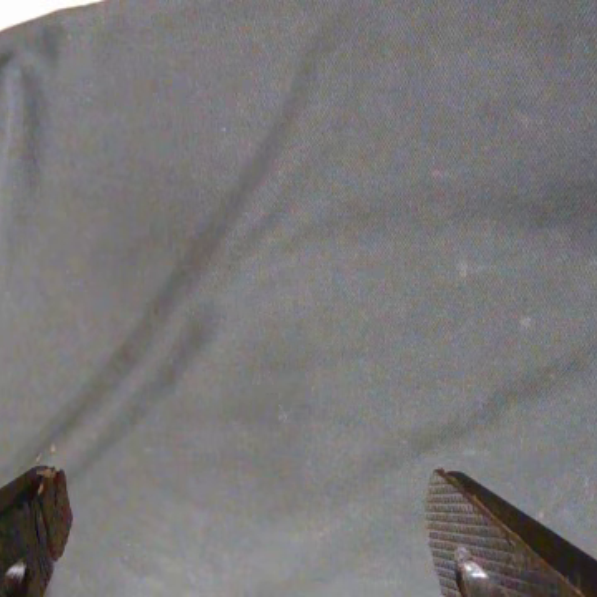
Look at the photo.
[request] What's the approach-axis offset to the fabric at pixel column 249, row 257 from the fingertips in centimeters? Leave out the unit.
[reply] 12.5
